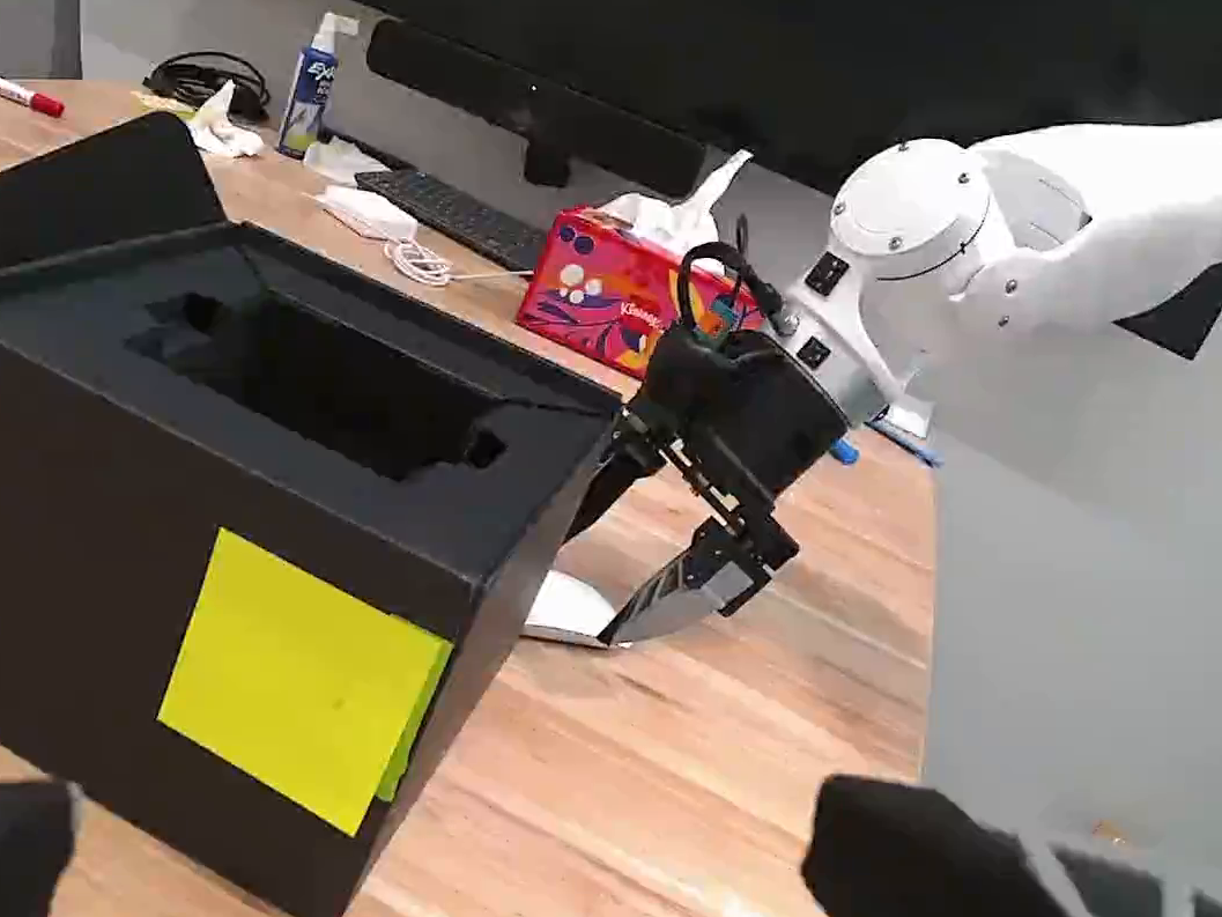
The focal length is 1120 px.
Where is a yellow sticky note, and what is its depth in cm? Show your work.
Position in the image: (304, 685)
Opposite edges: (187, 631), (409, 743)
Size in the image = √((409 - 187)² + (743 - 631)²) = 249 px
True size ≈ 8.0 cm
Distance = focal length × true size / size in the image = 1120 × 8.0 / 249 = 36.0 cm
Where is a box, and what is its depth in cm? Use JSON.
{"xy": [232, 509], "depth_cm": 33.7}
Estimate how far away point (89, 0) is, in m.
1.712
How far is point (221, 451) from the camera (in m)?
0.334
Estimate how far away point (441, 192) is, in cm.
148.1
